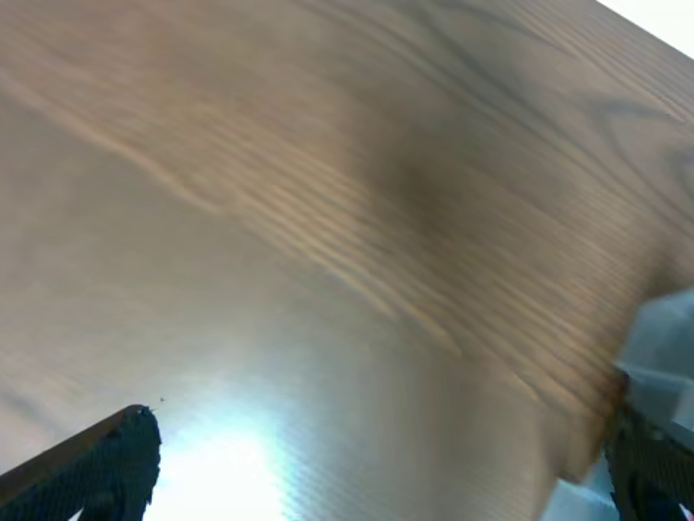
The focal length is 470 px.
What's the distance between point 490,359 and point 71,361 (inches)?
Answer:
12.7
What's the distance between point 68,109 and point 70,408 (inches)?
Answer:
9.2
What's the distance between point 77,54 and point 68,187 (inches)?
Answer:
4.4
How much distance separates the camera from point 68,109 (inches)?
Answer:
15.2
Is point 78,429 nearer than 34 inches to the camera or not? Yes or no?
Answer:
yes
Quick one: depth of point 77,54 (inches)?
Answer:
15.4
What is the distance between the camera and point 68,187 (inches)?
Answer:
14.9
